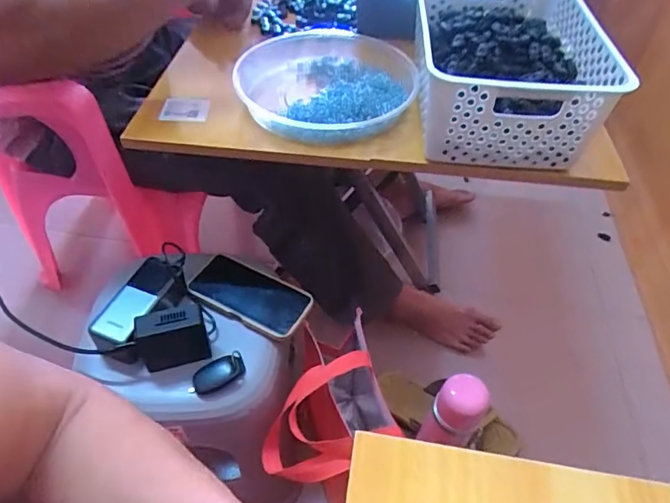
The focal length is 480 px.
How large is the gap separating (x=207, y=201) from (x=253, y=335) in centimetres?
27.0

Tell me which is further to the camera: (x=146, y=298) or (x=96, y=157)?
(x=96, y=157)

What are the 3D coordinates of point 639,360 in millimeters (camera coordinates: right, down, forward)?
(643, 229, 1016)

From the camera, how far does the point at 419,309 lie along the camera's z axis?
2.990ft

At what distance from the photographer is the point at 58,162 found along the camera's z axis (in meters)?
0.749

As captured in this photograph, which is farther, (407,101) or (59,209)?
(59,209)

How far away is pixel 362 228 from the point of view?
862 mm

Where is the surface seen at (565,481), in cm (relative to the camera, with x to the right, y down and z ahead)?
(15.6, 15.6, 32.6)

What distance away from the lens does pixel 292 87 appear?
65.0cm

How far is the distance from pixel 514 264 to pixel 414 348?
0.379 metres

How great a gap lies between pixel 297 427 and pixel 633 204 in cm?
98.8

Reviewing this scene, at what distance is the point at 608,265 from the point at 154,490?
1117mm

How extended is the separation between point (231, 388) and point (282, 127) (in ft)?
1.019

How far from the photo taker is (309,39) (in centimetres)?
66.5

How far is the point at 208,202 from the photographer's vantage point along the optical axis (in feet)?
2.571

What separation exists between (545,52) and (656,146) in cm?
71.3

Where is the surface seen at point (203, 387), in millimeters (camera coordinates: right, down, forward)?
(-156, 161, 569)

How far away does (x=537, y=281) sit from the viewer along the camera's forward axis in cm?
113.4

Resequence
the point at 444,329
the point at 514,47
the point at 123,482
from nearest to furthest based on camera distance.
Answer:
1. the point at 123,482
2. the point at 514,47
3. the point at 444,329

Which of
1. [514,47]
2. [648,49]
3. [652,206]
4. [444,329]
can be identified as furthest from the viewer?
[648,49]

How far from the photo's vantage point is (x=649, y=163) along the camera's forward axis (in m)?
1.121

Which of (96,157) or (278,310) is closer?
(278,310)

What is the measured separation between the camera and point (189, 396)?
567mm
